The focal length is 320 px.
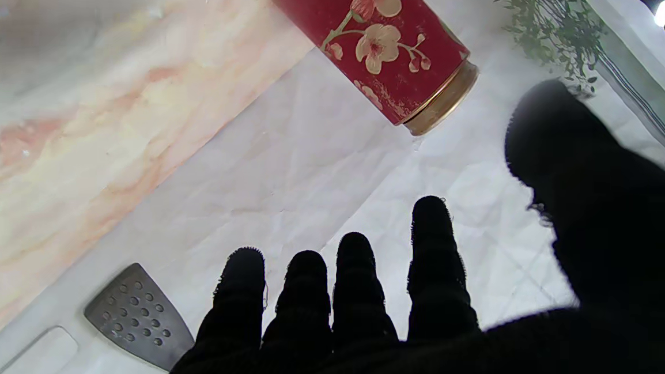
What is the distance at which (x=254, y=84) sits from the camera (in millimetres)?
439

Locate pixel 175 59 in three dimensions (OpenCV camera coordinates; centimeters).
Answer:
(-12.3, -10.0, 24.6)

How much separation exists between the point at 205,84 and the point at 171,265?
24.8 cm

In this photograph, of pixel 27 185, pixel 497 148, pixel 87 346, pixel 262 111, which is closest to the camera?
pixel 27 185

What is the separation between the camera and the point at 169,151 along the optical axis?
37.9 cm

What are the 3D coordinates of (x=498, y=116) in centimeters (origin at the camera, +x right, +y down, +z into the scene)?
(33.7, -14.4, 62.5)

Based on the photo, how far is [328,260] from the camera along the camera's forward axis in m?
0.470

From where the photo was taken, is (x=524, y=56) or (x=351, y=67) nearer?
(x=351, y=67)

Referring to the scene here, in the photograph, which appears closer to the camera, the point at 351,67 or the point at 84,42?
the point at 84,42

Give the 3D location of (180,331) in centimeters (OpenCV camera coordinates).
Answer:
(-19.4, 18.3, 41.1)

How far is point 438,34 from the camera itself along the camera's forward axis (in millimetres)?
251

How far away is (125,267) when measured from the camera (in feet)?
1.352

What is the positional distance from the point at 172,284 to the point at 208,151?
0.624 ft

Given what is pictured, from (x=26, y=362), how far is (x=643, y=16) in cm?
134.9

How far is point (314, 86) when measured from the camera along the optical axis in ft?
1.794

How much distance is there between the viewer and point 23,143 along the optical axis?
0.190m

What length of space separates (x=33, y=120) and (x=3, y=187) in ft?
0.194

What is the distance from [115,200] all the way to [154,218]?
75 mm

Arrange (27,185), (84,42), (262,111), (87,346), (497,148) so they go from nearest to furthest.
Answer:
(84,42) → (27,185) → (87,346) → (262,111) → (497,148)

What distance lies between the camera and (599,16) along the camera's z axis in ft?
2.416

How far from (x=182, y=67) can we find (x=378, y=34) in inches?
6.46

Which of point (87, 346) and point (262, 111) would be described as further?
point (262, 111)

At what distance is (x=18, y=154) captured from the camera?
0.638 ft
